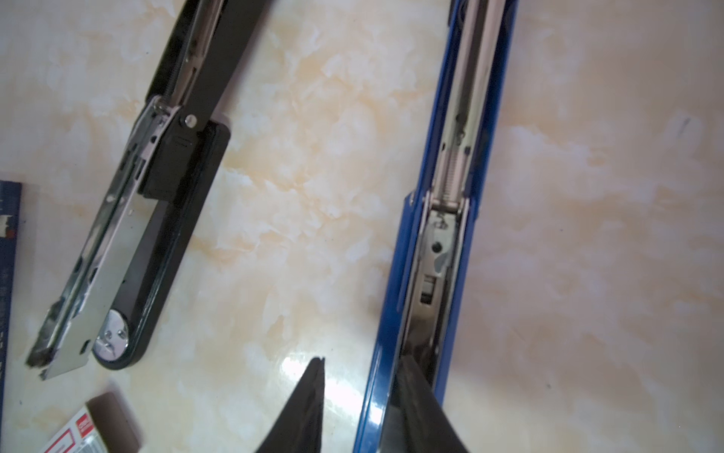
### Within 4 cm, is the end effector aimed at the blue stapler at (454, 219)?
A. No
B. Yes
A.

